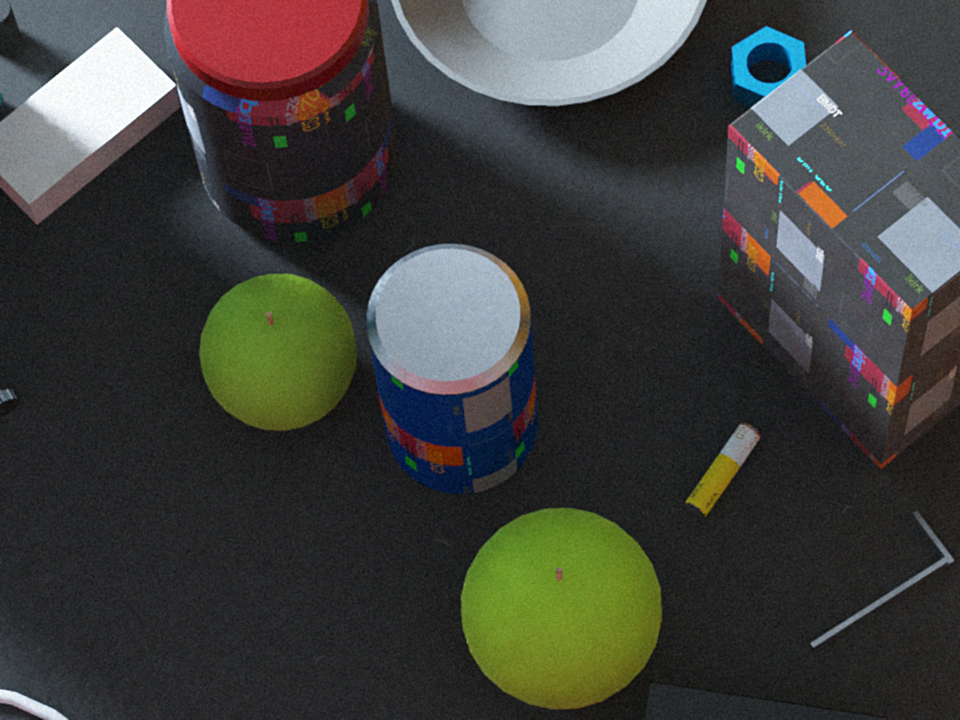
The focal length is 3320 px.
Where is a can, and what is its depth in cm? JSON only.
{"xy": [454, 367], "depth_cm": 131.9}
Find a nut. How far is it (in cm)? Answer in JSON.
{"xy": [762, 51], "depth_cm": 149.6}
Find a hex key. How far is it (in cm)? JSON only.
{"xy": [895, 591], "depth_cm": 139.9}
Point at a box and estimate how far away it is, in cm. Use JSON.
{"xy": [849, 245], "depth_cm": 128.1}
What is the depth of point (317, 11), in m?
1.355
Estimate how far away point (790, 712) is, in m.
1.343
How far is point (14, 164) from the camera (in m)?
1.476
